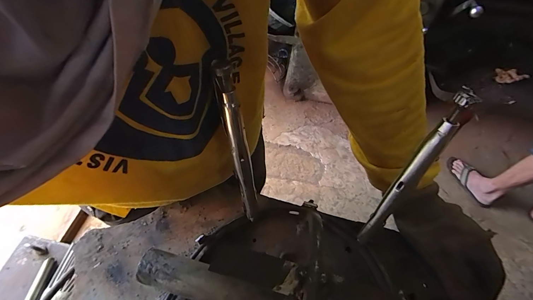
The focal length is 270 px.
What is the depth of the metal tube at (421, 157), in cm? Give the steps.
Edges: (472, 90), (364, 242)
Actual size ≈ 15.4 cm
Size in the image = √((472 - 364)² + (242 - 90)²) = 186 px
Depth = focal length × actual size / size in the image = 270 × 15.4 / 186 = 22.4 cm
